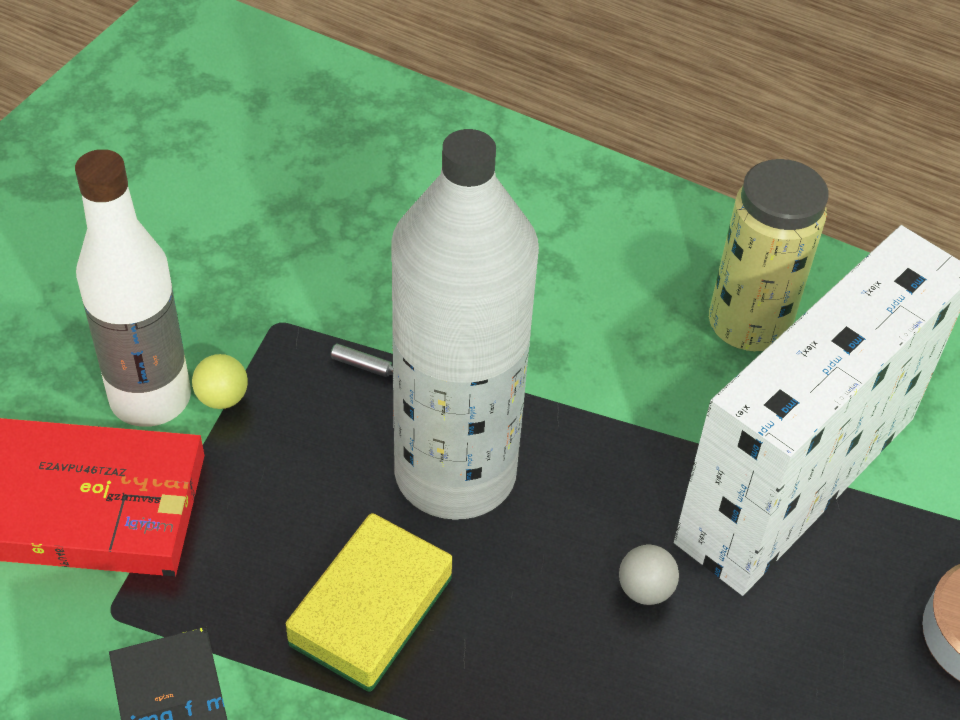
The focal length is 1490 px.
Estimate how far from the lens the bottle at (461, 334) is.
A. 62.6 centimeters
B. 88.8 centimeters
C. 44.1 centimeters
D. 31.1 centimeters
B
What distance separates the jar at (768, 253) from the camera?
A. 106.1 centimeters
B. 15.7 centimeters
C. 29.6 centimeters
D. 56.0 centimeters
A
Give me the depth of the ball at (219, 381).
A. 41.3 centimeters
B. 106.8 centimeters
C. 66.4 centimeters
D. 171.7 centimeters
B
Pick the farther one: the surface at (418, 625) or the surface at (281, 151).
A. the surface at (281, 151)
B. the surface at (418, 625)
A
